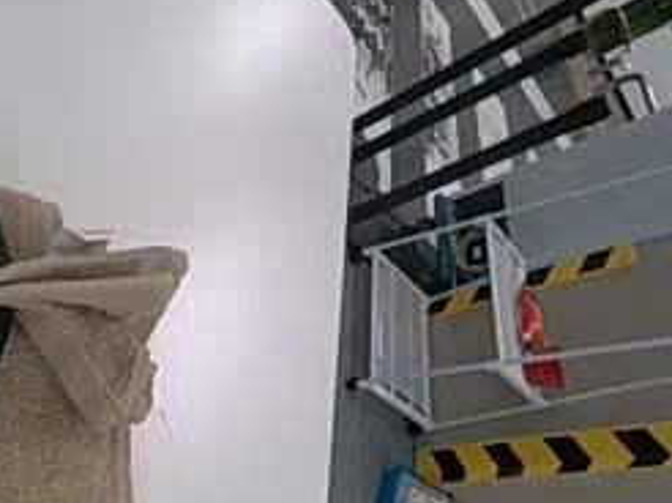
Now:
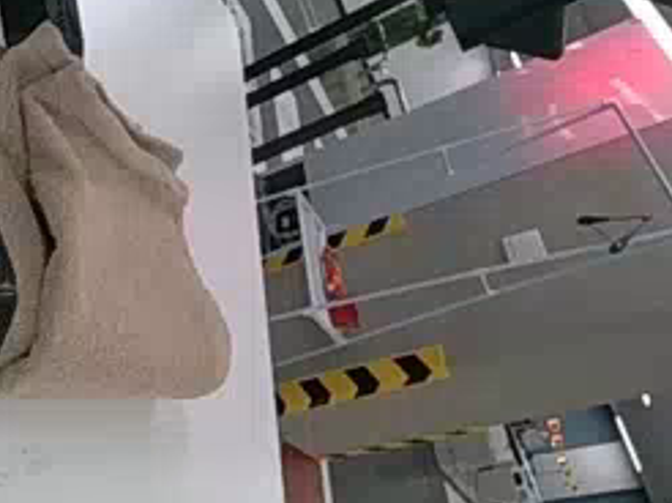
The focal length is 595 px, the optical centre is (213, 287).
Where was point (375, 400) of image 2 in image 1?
[586, 479]
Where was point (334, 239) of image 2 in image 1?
[537, 275]
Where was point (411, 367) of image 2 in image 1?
[639, 445]
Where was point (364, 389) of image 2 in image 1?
[571, 464]
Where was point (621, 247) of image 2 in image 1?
out of view
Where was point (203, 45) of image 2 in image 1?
[282, 66]
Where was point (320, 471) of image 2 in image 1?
out of view
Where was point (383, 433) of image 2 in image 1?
out of view
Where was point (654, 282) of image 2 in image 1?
out of view
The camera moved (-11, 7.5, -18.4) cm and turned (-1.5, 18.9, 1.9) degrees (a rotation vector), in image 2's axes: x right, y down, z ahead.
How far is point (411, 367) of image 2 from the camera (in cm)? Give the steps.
Match in image 1: (639, 445)
Lens distortion: small
Corrected for the turn = (639, 445) rotated by (1.5, -18.9, -1.9) degrees = (394, 397)
Disparity in y = 397 - 367 = 30 px
Pixels from centre = 397 - 287 = 110 px
Depth = (focal length * move down - pixels from centre * move ahead) / disparity = (595 * 7.5 - 110 * (-18.4)) / 30 = (4462.5 - (-2024)) / 30 = 6486.5 / 30 = 216.2 cm
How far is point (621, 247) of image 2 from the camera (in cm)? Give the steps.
Match in image 1: out of view, so can't triangulate
Depth ~ 162.5 cm
